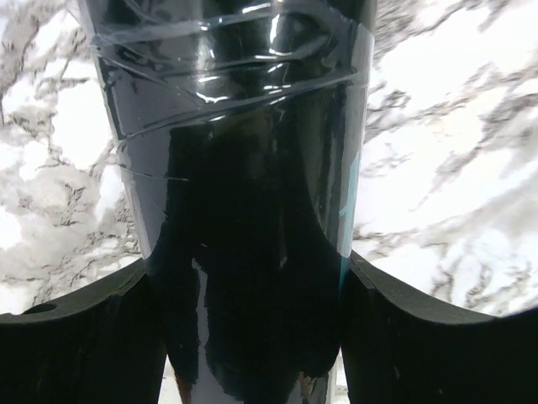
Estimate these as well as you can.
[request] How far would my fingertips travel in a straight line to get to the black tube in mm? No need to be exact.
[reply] 90 millimetres
